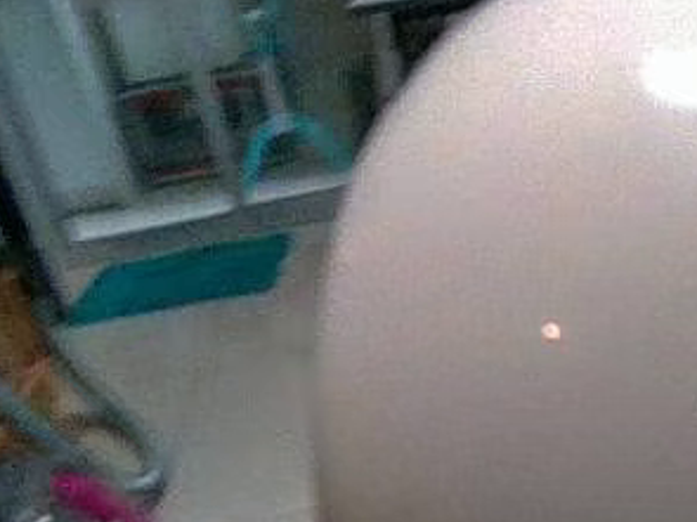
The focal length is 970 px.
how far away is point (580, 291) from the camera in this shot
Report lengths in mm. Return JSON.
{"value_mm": 63}
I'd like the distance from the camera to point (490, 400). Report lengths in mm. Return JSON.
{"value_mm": 66}
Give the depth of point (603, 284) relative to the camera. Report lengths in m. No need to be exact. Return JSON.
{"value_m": 0.06}
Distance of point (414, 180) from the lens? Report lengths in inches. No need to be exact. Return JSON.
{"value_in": 3}
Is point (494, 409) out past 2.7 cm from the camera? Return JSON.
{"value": true}
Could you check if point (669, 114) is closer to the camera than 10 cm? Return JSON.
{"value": true}
